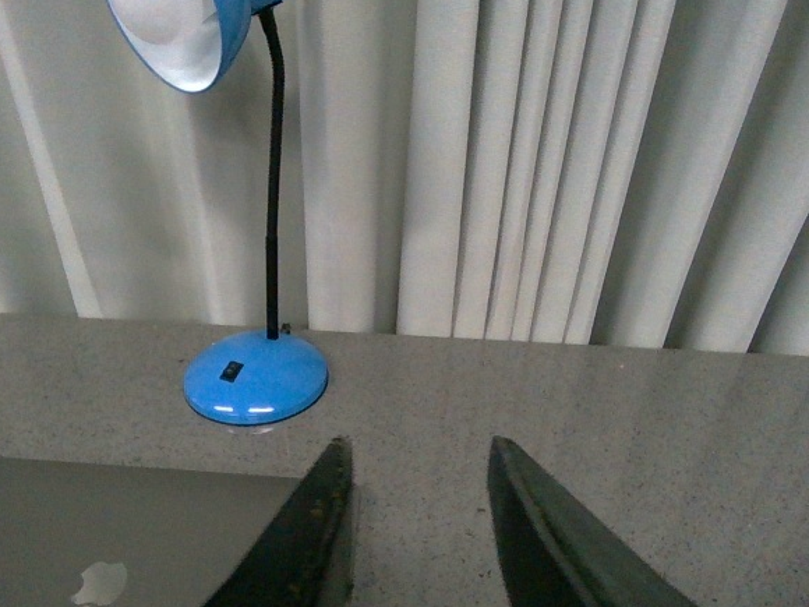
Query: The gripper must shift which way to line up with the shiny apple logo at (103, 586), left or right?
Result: Left
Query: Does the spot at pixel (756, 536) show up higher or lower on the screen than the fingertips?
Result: Lower
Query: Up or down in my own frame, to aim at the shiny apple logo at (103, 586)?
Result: Down
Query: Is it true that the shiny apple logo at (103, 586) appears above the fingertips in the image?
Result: No
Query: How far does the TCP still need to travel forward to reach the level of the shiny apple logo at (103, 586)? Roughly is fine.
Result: 14 centimetres
